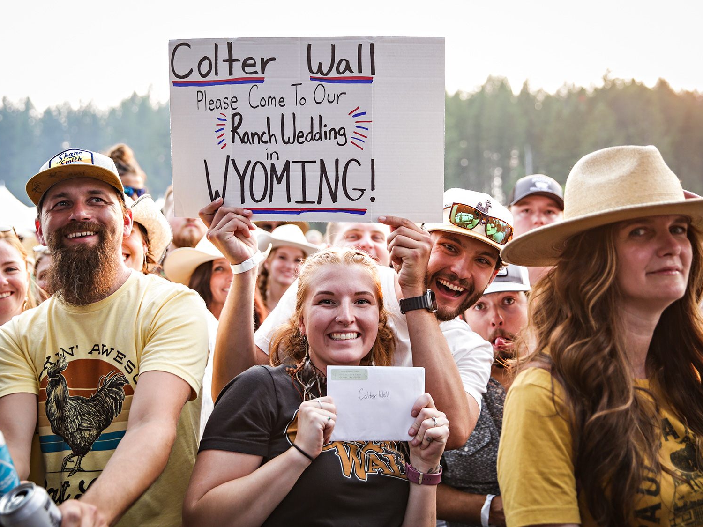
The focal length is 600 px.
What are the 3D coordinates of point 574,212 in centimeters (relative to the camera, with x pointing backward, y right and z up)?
(-227, 84, 19)

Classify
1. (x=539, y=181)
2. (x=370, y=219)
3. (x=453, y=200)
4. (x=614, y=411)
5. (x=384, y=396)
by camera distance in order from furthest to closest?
(x=539, y=181)
(x=453, y=200)
(x=370, y=219)
(x=384, y=396)
(x=614, y=411)

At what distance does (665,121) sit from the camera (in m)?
48.6

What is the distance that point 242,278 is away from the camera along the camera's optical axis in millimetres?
2945

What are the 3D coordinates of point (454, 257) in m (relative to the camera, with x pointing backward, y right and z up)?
(-3.35, 0.57, 0.03)

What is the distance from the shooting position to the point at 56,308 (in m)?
2.78

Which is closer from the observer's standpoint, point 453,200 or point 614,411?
point 614,411

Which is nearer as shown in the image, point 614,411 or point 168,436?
point 614,411

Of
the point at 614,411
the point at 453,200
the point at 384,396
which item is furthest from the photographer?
the point at 453,200

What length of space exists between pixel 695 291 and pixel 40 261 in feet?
15.4

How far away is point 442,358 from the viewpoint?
2.69 m

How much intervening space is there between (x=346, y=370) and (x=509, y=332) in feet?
6.61

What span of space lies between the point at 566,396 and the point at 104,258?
2051mm

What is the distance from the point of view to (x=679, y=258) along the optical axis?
2.22m

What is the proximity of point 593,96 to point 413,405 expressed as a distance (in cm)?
5532

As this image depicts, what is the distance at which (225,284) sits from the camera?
5031mm

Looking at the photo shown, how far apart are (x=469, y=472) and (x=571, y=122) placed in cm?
5199

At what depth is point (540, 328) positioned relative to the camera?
239 cm

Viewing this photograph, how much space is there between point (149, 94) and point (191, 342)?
7527 cm

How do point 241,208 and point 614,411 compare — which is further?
point 241,208

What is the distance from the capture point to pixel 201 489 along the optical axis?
2.29 m

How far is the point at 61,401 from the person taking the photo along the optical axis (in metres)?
2.56

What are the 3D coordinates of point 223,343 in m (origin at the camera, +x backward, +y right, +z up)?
(-2.97, -0.63, -0.39)
